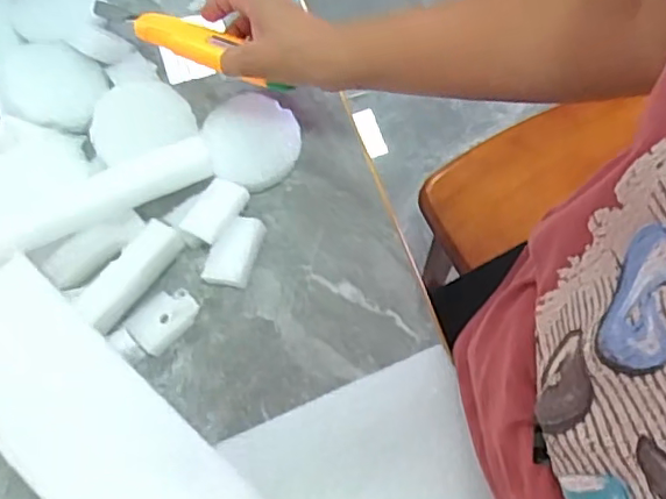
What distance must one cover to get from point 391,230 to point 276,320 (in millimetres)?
112

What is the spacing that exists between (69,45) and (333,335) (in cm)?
33.4

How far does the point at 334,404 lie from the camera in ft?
1.503

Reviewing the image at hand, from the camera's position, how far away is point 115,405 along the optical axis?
42.7cm

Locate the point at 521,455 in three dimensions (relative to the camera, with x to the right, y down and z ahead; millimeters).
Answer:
(91, 99, 323)

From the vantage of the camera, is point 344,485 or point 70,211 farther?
point 70,211

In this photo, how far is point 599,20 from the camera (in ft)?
1.092

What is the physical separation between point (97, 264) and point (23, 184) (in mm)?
82

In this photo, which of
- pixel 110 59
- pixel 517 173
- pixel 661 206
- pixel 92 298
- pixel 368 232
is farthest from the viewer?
pixel 517 173

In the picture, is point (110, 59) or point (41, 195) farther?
point (110, 59)

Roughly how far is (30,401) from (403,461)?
234mm

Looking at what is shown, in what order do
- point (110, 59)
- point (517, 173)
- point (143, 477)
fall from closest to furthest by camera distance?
point (143, 477)
point (110, 59)
point (517, 173)

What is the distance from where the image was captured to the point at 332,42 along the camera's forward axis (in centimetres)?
44.3

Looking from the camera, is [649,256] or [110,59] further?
[110,59]

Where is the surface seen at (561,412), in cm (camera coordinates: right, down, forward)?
(8.5, 6.0, 24.7)

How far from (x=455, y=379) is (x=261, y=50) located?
0.877 feet

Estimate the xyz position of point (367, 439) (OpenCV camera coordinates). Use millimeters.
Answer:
(23, 126, 450)

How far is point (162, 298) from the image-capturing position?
0.496m

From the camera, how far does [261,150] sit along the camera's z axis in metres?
0.525

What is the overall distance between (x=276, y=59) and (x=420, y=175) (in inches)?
37.14

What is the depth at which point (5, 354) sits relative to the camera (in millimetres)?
419

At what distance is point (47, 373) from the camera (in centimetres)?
42.3

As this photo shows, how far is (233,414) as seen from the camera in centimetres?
48.1
